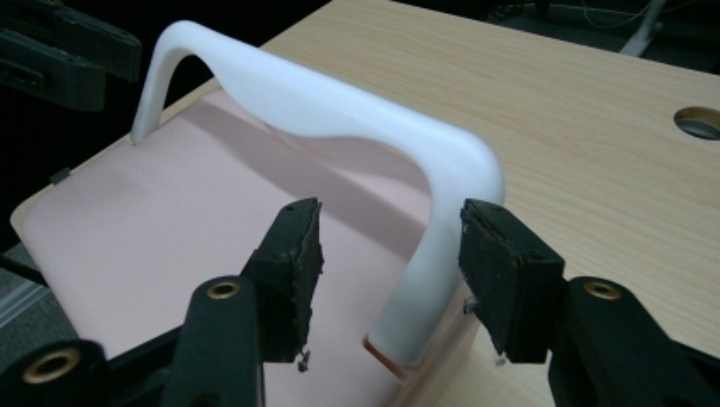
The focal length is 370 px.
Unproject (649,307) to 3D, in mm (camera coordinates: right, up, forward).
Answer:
(208, -75, 262)

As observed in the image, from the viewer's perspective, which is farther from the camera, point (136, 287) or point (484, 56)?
point (484, 56)

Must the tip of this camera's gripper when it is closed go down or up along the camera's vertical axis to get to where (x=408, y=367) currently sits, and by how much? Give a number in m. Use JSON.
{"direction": "down", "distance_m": 0.049}

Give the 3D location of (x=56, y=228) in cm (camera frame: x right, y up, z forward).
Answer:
(-14.8, -1.2, 18.0)

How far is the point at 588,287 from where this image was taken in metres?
0.067

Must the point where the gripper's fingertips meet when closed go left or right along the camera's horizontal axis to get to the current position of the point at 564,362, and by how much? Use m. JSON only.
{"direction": "right", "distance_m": 0.029}

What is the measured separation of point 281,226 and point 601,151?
373 millimetres

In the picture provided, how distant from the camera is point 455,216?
10.0 cm

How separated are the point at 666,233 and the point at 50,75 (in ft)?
1.351

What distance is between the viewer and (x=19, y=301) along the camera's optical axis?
1.114m

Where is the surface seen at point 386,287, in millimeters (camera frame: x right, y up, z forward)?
(10, -32, 141)

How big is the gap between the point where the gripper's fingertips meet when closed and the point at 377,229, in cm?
4.5

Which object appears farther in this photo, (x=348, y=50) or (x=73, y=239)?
(x=348, y=50)

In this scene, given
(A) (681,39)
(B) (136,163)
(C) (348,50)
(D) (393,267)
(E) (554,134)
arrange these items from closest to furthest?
1. (D) (393,267)
2. (B) (136,163)
3. (E) (554,134)
4. (C) (348,50)
5. (A) (681,39)

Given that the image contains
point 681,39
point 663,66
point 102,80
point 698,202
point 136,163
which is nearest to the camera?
point 102,80

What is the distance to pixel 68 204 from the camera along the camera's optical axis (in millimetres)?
188

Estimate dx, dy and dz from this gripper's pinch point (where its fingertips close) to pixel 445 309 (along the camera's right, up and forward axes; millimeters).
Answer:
(20, -29, 9)

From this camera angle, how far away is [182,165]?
0.193 m

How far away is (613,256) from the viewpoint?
0.946 ft

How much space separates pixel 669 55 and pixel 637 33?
14.1 cm

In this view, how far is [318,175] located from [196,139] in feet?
0.252

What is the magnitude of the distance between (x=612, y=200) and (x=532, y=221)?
73mm

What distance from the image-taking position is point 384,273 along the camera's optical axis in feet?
0.476

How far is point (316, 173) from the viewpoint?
0.584ft

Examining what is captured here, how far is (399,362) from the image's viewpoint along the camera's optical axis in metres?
0.123

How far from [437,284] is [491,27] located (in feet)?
1.671

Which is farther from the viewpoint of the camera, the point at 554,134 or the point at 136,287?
the point at 554,134
